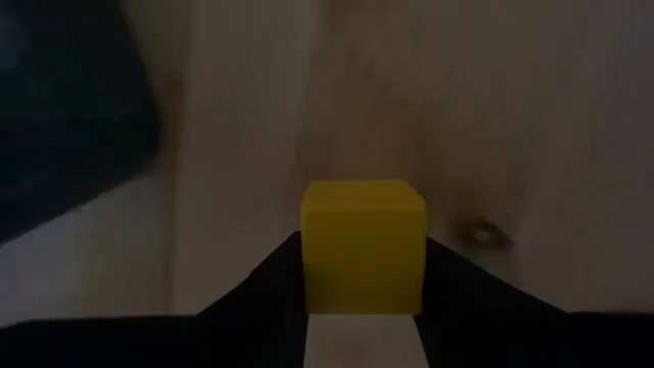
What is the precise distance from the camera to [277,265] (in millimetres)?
76

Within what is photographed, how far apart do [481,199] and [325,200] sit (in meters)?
0.074

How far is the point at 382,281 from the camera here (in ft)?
0.272

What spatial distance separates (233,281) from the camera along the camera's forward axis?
6.05 inches

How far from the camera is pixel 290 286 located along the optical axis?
0.067m

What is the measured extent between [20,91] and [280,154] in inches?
4.49

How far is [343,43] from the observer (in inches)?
4.73

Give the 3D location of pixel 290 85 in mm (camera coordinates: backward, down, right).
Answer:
(-127, -39, -15)

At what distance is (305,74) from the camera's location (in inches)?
4.91

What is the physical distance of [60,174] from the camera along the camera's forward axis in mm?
148

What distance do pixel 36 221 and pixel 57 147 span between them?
39 mm

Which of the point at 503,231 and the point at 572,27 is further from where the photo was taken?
the point at 503,231

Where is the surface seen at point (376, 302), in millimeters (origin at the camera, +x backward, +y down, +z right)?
(-84, 29, 12)

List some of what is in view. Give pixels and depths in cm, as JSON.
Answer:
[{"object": "yellow cube", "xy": [365, 245], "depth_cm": 8.1}]

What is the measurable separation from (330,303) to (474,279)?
36 mm

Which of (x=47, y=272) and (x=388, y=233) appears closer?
(x=388, y=233)

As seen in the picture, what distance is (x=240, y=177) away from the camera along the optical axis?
0.457ft

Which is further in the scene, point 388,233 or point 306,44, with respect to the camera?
point 306,44
